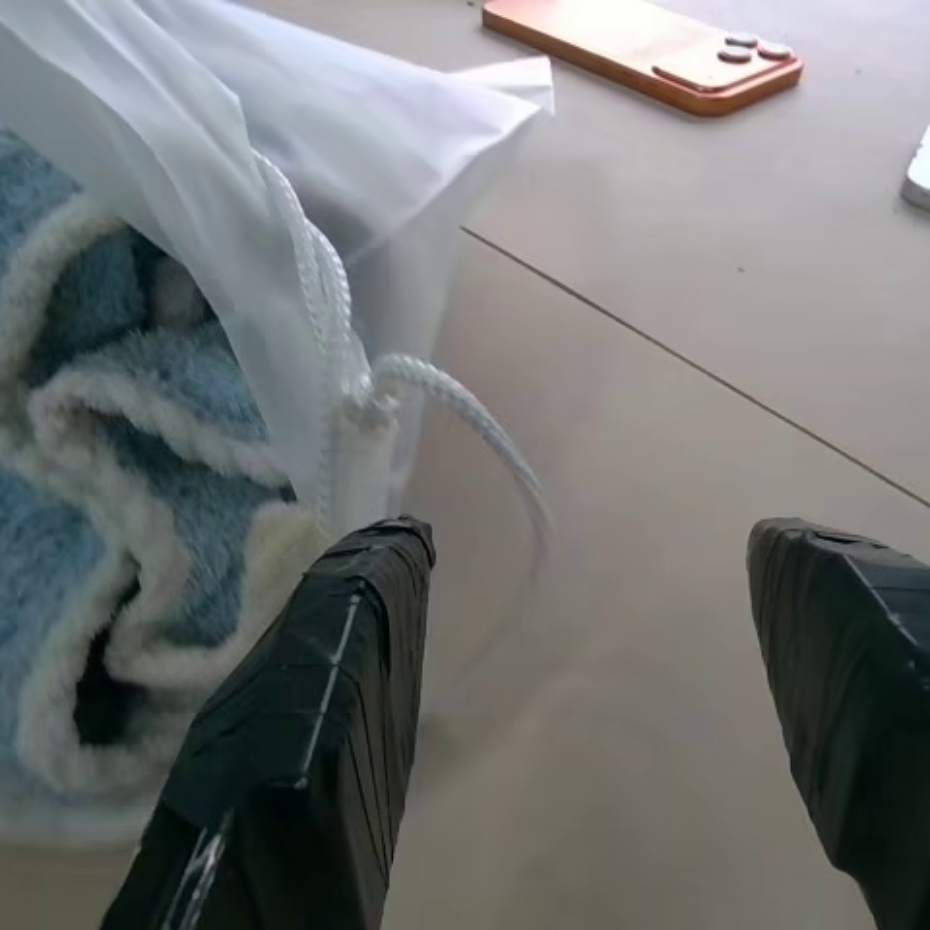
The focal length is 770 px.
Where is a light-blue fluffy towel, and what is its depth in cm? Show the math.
Pixel: (90, 483)
Opposite edges: (109, 217), (109, 795)
Apparent size = 795 - 217 = 578 px
Real size ≈ 9.1 cm
Depth = focal length * real size / apparent size = 770 * 9.1 / 578 = 12.1 cm
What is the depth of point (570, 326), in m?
0.230
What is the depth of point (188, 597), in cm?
11.6
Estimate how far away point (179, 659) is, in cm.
11.7
